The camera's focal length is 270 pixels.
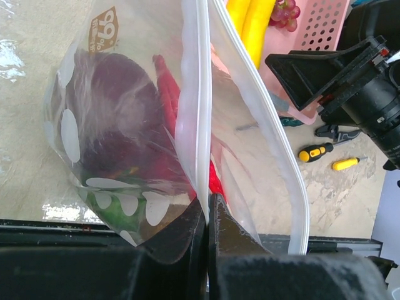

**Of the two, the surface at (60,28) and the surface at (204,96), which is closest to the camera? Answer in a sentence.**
Between the surface at (60,28) and the surface at (204,96), the one closer to the camera is the surface at (204,96).

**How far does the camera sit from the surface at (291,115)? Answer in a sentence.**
The surface at (291,115) lies at roughly 0.415 m from the camera.

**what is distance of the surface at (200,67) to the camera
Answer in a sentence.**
The distance from the camera to the surface at (200,67) is 0.101 m.

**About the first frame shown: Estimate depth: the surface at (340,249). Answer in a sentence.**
In camera coordinates, the surface at (340,249) has a depth of 0.628 m.

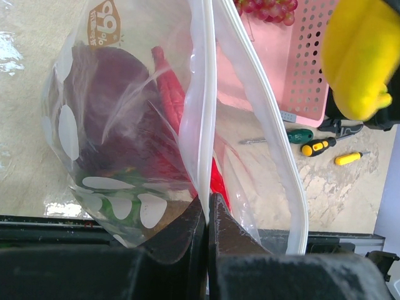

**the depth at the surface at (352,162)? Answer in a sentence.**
The distance between the lens and the surface at (352,162) is 0.617 m.

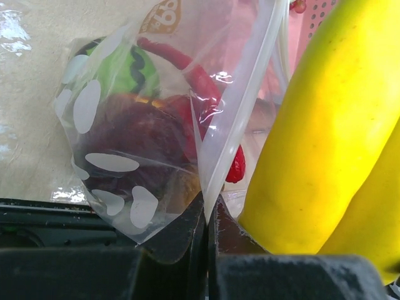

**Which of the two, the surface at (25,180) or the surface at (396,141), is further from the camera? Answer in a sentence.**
Given the surface at (25,180) and the surface at (396,141), the farther one from the lens is the surface at (25,180).

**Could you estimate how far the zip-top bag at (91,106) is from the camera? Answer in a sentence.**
The photo places the zip-top bag at (91,106) at a depth of 0.246 m.

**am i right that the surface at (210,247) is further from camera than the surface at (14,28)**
no

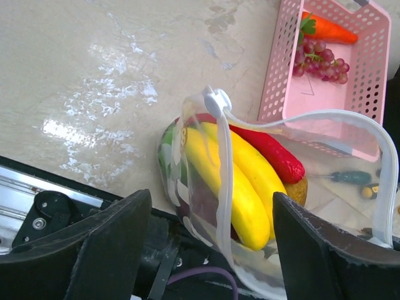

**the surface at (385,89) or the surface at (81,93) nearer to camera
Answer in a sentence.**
Checking the surface at (385,89) against the surface at (81,93), the one with less depth is the surface at (81,93).

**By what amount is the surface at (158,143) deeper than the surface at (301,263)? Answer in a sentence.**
Relative to the surface at (301,263), the surface at (158,143) is further back by 0.299 m.

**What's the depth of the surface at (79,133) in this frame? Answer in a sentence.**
In camera coordinates, the surface at (79,133) has a depth of 0.355 m.

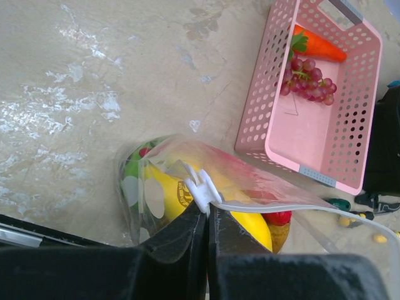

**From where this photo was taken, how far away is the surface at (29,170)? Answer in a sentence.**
The range from the camera to the surface at (29,170) is 0.292 m.

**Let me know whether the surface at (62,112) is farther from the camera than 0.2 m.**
yes

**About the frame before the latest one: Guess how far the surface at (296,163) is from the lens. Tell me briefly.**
The scene depth at the surface at (296,163) is 0.280 m.

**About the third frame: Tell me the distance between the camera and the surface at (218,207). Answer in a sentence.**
Along the camera's viewing axis, the surface at (218,207) is 0.114 m out.

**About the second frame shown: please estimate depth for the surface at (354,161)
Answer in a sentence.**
Along the camera's viewing axis, the surface at (354,161) is 0.621 m out.

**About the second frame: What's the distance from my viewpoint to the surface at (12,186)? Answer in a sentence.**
The photo places the surface at (12,186) at a depth of 0.274 m.

